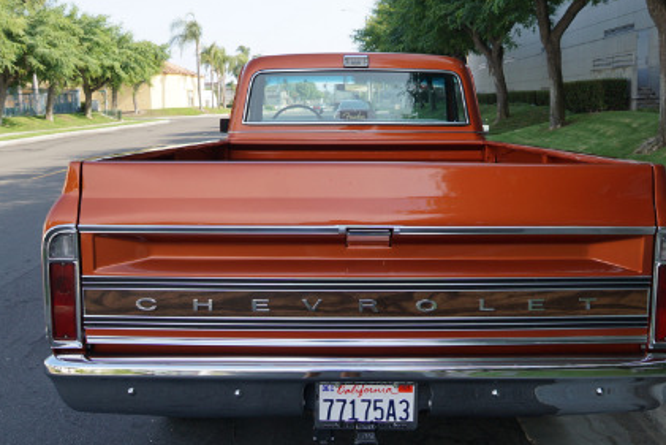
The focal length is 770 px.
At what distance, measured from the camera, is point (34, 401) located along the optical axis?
4.50 metres

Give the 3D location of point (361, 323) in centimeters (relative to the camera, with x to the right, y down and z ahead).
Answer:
(10, 37, 280)

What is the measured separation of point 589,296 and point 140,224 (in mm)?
1660

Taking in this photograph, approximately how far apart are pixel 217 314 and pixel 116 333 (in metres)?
0.39

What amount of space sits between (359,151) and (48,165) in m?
16.4

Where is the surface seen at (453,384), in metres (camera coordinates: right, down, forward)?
(0.44, 0.59, 2.77)

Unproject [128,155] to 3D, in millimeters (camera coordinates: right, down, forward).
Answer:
(-912, -296, 3472)

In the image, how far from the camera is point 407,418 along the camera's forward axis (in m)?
2.83

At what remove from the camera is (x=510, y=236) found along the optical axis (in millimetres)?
2767

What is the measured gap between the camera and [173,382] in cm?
278

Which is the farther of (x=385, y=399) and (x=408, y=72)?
(x=408, y=72)

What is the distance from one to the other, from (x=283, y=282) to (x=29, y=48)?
44.5m

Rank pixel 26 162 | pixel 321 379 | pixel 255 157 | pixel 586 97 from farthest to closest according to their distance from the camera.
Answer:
pixel 586 97 → pixel 26 162 → pixel 255 157 → pixel 321 379

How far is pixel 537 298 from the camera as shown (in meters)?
2.79

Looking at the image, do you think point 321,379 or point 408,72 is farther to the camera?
point 408,72

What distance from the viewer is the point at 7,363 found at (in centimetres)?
515

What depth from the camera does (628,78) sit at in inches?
1069

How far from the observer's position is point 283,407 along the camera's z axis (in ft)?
9.26

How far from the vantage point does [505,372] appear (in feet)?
9.01

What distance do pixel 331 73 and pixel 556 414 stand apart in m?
3.64

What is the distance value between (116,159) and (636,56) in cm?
2742

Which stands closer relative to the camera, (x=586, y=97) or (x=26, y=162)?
(x=26, y=162)

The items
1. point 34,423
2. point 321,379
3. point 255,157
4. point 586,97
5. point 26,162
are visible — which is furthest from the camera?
point 586,97
